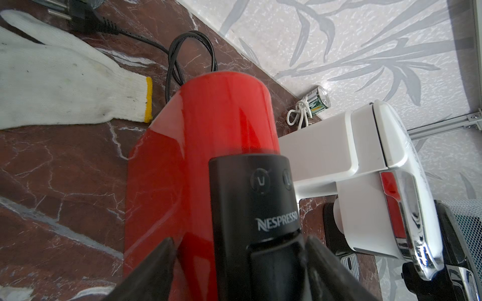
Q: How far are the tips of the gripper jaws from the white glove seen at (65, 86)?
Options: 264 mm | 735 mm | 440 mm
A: 264 mm
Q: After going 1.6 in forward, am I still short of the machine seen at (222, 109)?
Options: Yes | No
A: No
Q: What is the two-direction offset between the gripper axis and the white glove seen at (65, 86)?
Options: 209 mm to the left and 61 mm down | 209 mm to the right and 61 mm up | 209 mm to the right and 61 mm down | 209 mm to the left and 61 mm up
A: 209 mm to the left and 61 mm up
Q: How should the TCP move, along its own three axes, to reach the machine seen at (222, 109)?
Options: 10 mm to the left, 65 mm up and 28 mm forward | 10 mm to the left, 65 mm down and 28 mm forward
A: 10 mm to the left, 65 mm up and 28 mm forward
